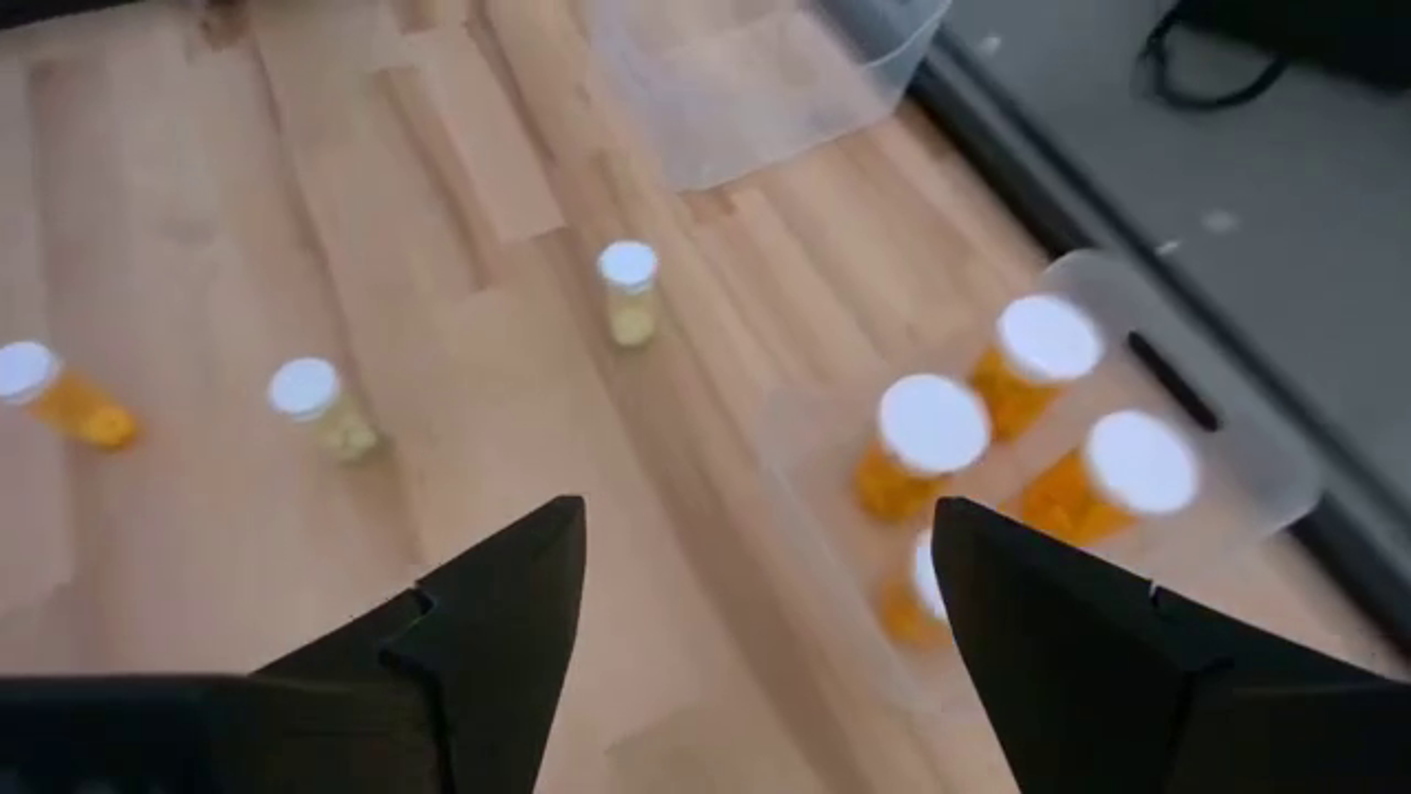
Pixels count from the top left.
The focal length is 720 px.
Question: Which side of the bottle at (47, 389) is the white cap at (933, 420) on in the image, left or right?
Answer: right

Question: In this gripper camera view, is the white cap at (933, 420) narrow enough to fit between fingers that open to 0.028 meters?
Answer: no

